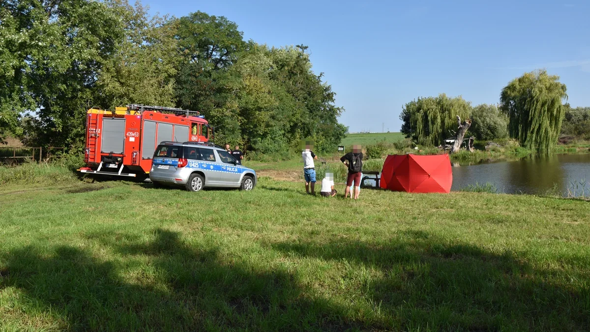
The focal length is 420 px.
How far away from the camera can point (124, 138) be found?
16.6m

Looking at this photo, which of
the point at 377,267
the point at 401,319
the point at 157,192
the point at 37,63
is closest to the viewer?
the point at 401,319

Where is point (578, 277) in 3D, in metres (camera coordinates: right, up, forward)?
(2.99, -1.17, 4.43)

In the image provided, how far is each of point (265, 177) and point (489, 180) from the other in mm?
13565

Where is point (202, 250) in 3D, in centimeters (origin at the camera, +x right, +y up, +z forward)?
(-125, -114, 566)

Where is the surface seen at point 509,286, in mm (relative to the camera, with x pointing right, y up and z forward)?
(2154, -1209, 4215)

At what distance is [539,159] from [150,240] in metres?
42.5

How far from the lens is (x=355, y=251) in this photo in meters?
5.57

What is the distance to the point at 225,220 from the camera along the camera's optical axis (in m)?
7.98

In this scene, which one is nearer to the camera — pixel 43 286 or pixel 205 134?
pixel 43 286

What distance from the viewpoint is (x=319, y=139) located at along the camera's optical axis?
49.4m

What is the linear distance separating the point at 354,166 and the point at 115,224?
6.27 meters

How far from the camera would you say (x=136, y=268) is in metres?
4.76

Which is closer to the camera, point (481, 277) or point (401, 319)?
point (401, 319)

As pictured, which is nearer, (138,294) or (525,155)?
(138,294)

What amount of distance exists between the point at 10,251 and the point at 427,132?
54985 mm

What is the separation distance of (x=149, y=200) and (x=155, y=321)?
8.20 metres

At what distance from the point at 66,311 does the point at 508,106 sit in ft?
171

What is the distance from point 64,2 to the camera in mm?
17922

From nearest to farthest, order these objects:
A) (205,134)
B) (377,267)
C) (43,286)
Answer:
(43,286), (377,267), (205,134)

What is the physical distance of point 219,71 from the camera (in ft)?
106

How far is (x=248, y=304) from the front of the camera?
3.88 metres

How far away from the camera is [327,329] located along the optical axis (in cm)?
341
